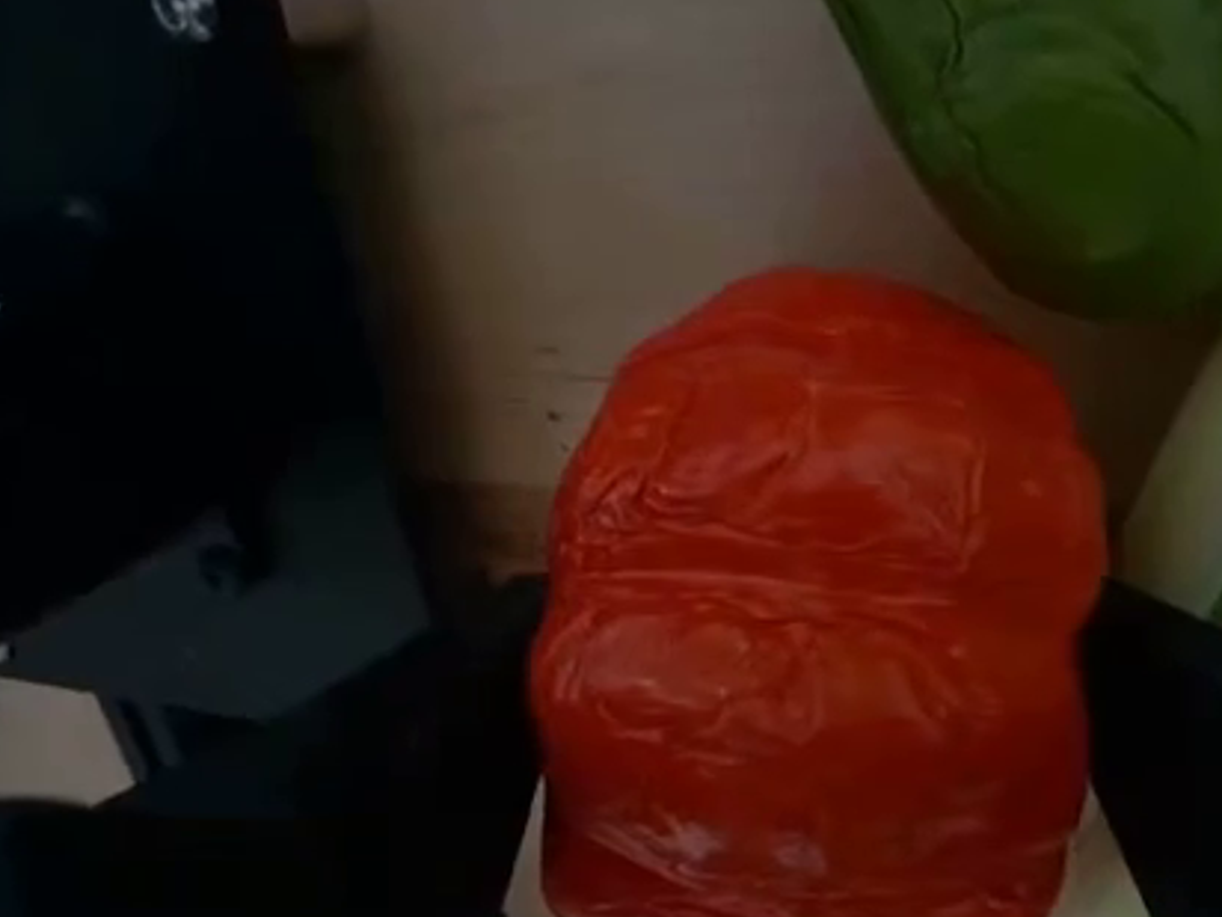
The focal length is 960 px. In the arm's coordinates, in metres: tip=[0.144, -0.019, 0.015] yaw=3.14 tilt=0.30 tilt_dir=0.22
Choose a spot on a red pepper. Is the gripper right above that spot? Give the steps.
Red pepper: at (811, 666)
Going straight down, the gripper lands at: (816, 621)
Offset right in the image ~ 0.005 m
Offset up in the image ~ 0.014 m, ignoring height (the point only appears below the landing spot because of the viewpoint)
Image right, in the arm's axes = (cos(yaw), sin(yaw)) = (cos(3.14), sin(3.14)) = (-1.000, 0.002)
Image up, in the arm's axes = (-sin(yaw), cos(yaw)) = (-0.002, -1.000)
Move = offset right * image right + offset up * image up = 0.005 * (-1.000, 0.002) + 0.014 * (-0.002, -1.000) = (-0.005, -0.014) m
Goal = tip + move = (0.144, -0.019) + (-0.005, -0.014) = (0.139, -0.033) m
Length of the move = sqrt((-0.005)**2 + (-0.014)**2) = 0.015 m
Lined up (within 0.02 m)? 0.015 < 0.02, so yes
